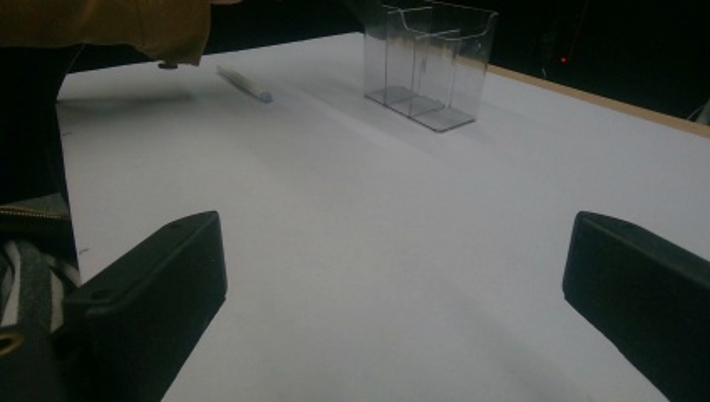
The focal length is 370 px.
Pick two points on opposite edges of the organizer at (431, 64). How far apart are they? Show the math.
Physical span ≈ 13.0 cm
Opposite edges: (364, 54), (485, 74)
Span in pixels = √((485 − 364)² + (74 − 54)²) = 123 px
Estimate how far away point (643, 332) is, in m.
0.073
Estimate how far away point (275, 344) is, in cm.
17.2
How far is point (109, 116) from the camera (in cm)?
38.3
